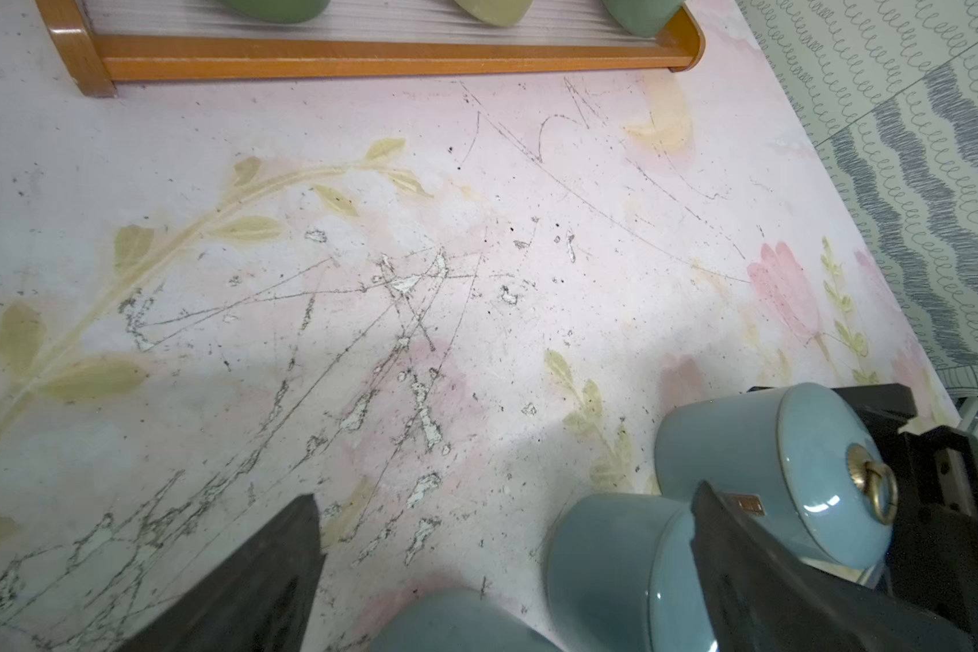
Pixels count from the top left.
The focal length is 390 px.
How far is the blue canister seen at (783, 449) in front of your fingers, counting only the direction they point?
[1] 0.022 metres
[2] 0.071 metres
[3] 0.039 metres
[4] 0.127 metres
Answer: 2
how much left or right till im lined up with the blue canister seen at (783, 449)
[1] 0.130 metres to the right
[2] 0.130 metres to the left
Answer: 1
